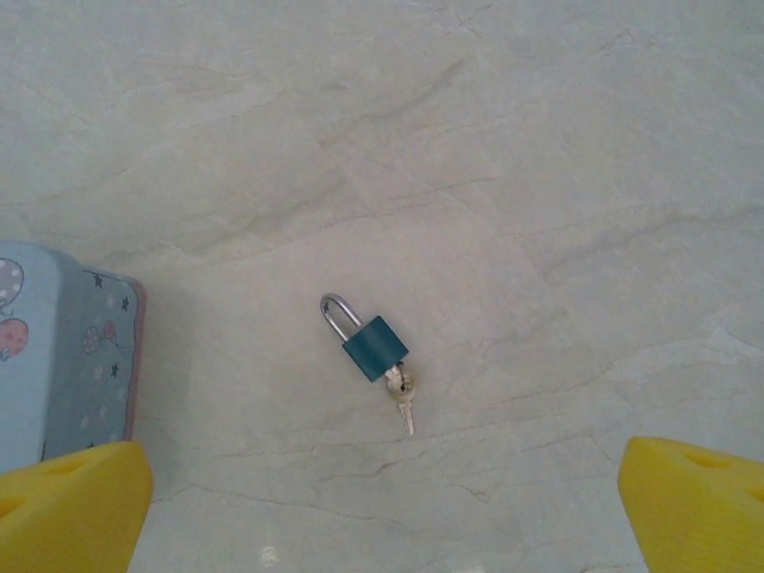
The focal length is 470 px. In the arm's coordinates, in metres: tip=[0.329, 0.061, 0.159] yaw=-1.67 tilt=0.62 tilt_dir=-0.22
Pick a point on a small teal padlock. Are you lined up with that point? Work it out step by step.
Small teal padlock: pixel (375, 349)
Where the gripper would land if it went straight down: (359, 402)
Error right in the image ≈ 0.007 m
Error up in the image ≈ 0.026 m
Image right, in the arm's axes = (cos(yaw), sin(yaw)) = (cos(-1.67), sin(-1.67)) = (-0.099, -0.995)
Image up, in the arm's axes = (-sin(yaw), cos(yaw)) = (0.995, -0.099)
Move = error right · image right + error up · image up = 0.007 · (-0.099, -0.995) + 0.026 · (0.995, -0.099) = (0.025, -0.010) m
Target = tip + move = (0.329, 0.061) + (0.025, -0.010) = (0.354, 0.051) m
Length of the move = √(0.025² + (-0.010)²) = 0.027 m
Lined up (within 0.02 m)? 0.027 ≥ 0.02, so no
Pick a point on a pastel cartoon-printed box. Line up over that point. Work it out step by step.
Pastel cartoon-printed box: pixel (69, 315)
Where the gripper would land if it went straight down: (359, 402)
Error right in the image ≈ -0.107 m
Error up in the image ≈ 0.038 m
Image right, in the arm's axes = (cos(yaw), sin(yaw)) = (cos(-1.67), sin(-1.67)) = (-0.099, -0.995)
Image up, in the arm's axes = (-sin(yaw), cos(yaw)) = (0.995, -0.099)
Move = error right · image right + error up · image up = -0.107 · (-0.099, -0.995) + 0.038 · (0.995, -0.099) = (0.048, 0.103) m
Target = tip + move = (0.329, 0.061) + (0.048, 0.103) = (0.377, 0.164) m
Length of the move = √(0.048² + 0.103²) = 0.114 m
Already lined up (within 0.02 m)? 0.114 ≥ 0.02, so no
